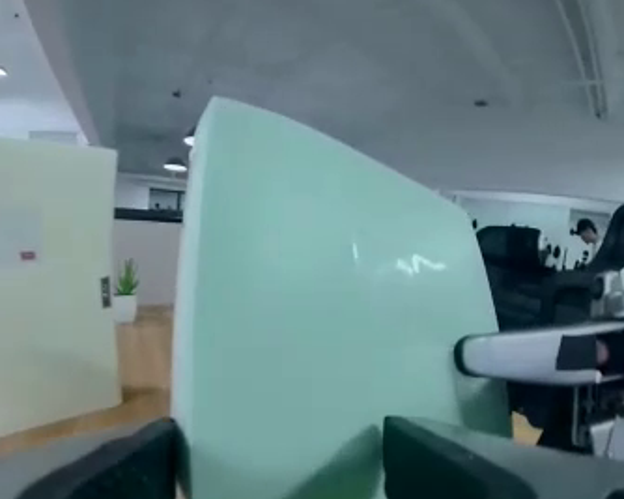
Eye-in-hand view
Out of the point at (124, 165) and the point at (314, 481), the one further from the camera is the point at (124, 165).
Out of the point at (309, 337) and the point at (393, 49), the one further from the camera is the point at (393, 49).
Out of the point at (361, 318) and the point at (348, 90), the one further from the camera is the point at (348, 90).
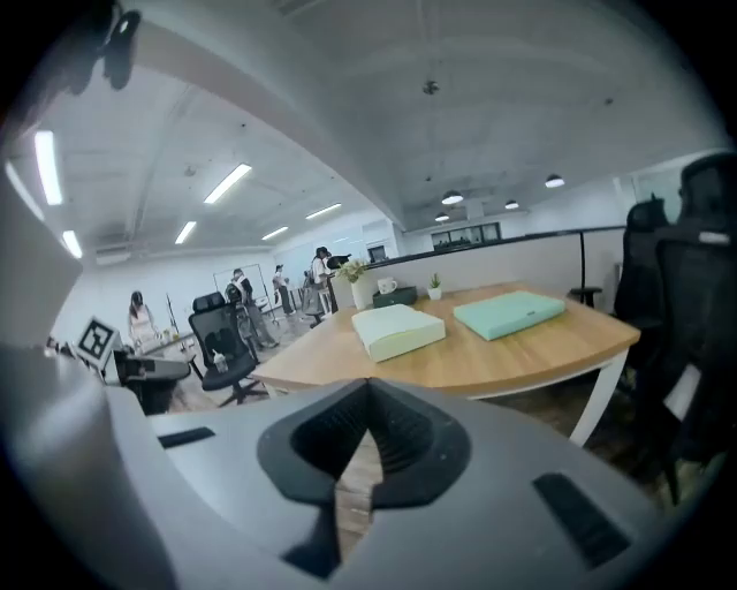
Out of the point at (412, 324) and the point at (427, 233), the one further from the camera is the point at (427, 233).
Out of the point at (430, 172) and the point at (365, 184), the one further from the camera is the point at (430, 172).
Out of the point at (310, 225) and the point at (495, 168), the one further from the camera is the point at (310, 225).
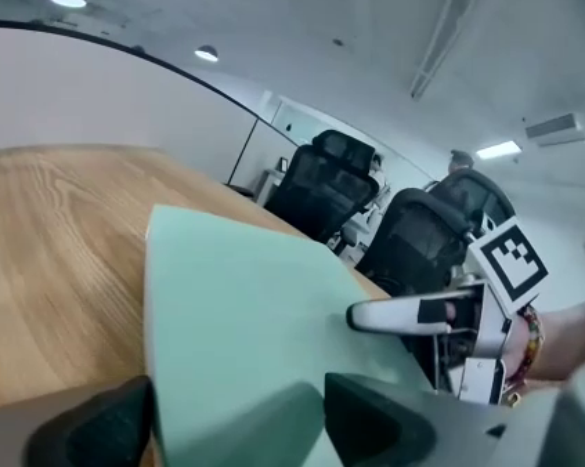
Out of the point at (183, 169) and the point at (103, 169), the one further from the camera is the point at (183, 169).
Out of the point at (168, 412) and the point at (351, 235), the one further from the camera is the point at (351, 235).
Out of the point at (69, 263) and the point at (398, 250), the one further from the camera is the point at (398, 250).
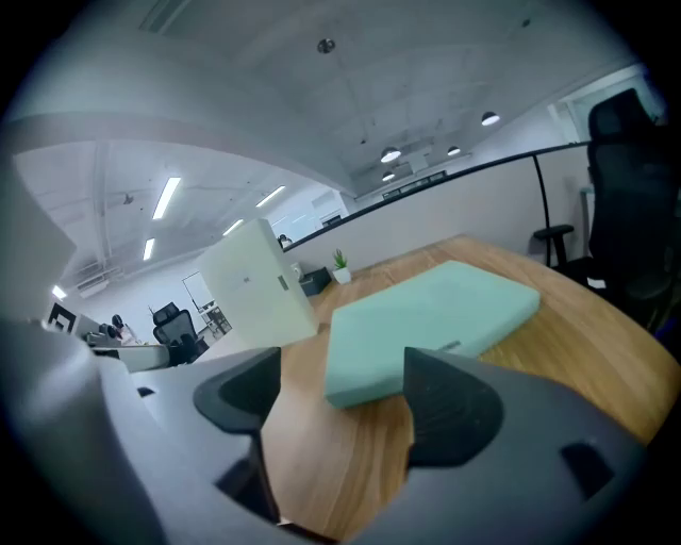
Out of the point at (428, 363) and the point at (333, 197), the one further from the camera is the point at (333, 197).
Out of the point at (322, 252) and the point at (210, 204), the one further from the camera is the point at (210, 204).
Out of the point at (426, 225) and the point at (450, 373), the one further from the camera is the point at (426, 225).
